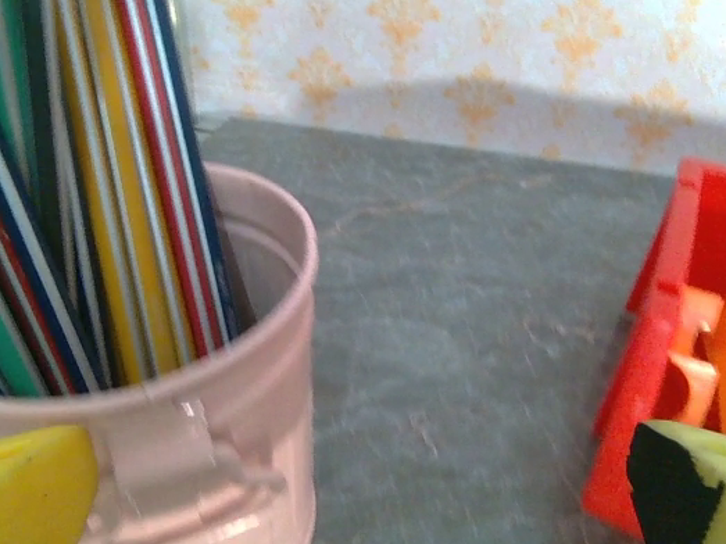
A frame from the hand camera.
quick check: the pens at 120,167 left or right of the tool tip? Left
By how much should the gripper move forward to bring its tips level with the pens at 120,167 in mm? 70 mm
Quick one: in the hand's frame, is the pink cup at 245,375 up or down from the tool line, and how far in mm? Up by 2 mm
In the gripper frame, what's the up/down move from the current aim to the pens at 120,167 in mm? Up by 29 mm
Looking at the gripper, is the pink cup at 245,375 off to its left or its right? Left
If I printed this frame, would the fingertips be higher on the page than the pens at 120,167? No
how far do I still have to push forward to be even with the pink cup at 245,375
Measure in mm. 18 mm
